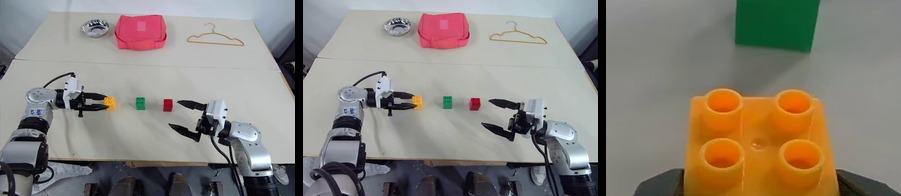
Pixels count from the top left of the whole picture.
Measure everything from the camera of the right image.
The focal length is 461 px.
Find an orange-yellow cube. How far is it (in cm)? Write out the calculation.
Location: (762, 192)
Edges: (685, 190), (839, 190)
Size in pixels = 839 - 685 = 154 px
Physical size ~ 3.0 cm
Distance from the camera = focal length * physical size / size in pixels = 461 * 3.0 / 154 = 9.0 cm
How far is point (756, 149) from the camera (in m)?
0.099
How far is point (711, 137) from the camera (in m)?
0.099
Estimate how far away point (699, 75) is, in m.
0.183
